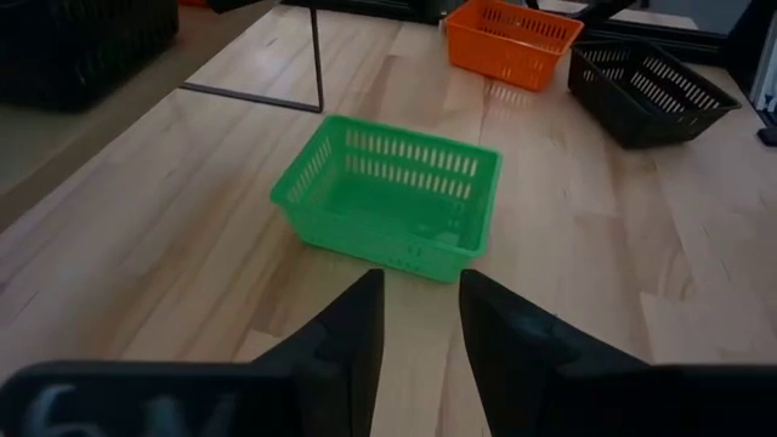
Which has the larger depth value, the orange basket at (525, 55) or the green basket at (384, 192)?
the orange basket
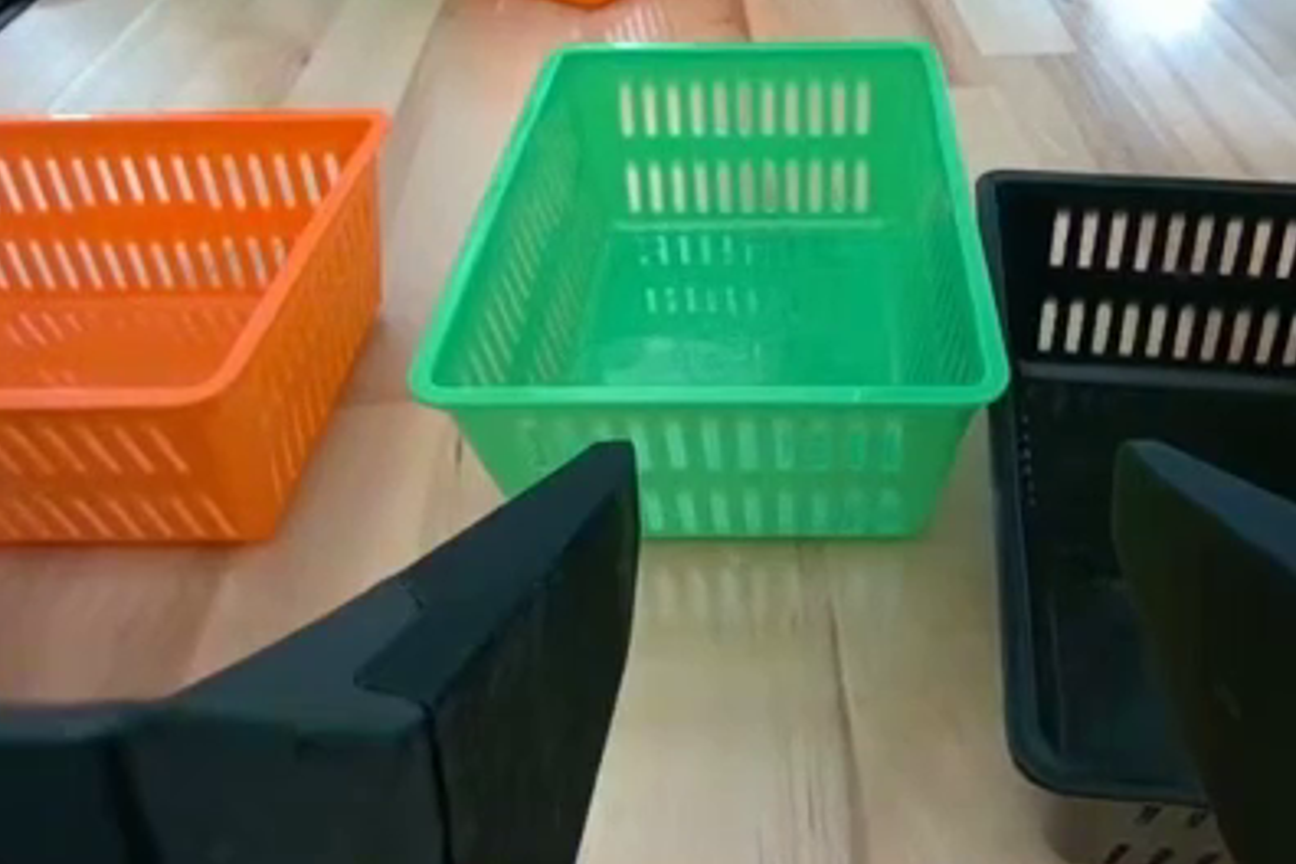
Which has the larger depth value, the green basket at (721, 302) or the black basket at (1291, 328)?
the green basket
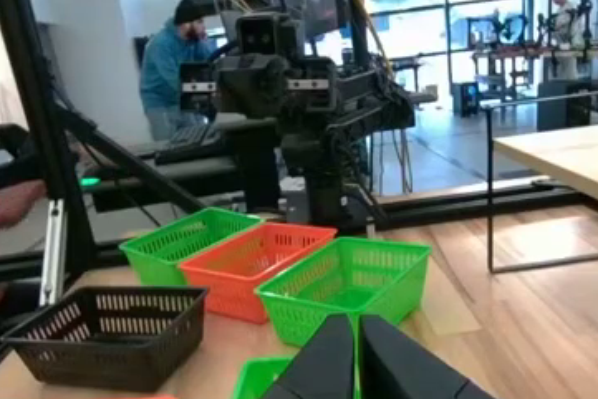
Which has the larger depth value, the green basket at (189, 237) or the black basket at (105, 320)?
the green basket
